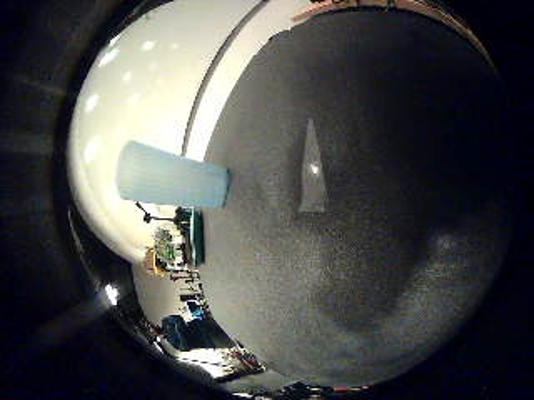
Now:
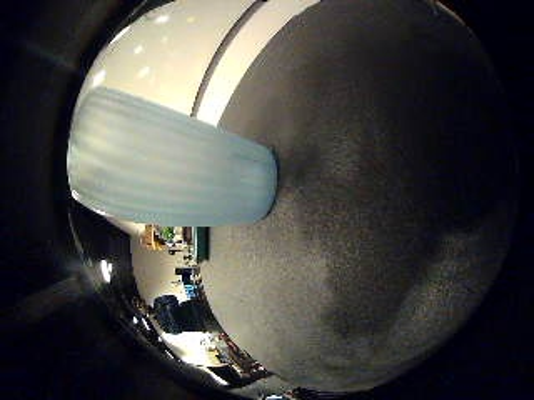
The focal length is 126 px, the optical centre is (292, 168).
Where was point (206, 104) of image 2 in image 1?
[194, 135]
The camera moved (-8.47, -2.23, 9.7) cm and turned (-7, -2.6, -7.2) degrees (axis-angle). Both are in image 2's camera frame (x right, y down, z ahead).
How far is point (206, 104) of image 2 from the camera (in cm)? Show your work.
Match in image 1: (194, 135)
Lens distortion: too large to triangulate
Estimated depth ≈ 48.0 cm
